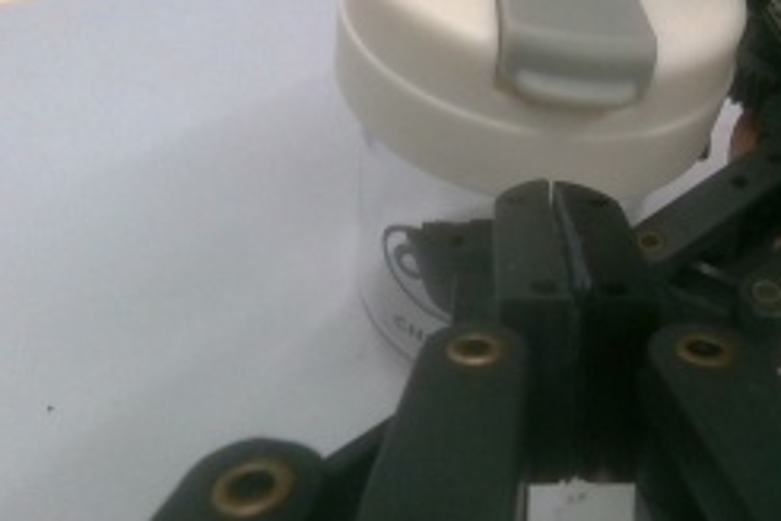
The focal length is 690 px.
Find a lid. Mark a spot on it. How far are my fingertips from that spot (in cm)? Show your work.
Where the fingertips would meet: pixel (541, 243), depth ≈ 11.4 cm
Lid: pixel (446, 55), depth ≈ 11.5 cm
Ahead = object depth - fingertip depth = 11.5 - 11.4 = 0.1 cm
Right of the fingertips ≈ -1.6 cm
Down from the fingertips ≈ -3.1 cm
Straight-line distance = √(ahead² + right² + down²) = √(0.1² + (-1.6)² + (-3.1)²) = 3.5 cm
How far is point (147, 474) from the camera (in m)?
0.17
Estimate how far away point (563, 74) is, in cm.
11.1
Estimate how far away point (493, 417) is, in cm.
6.2
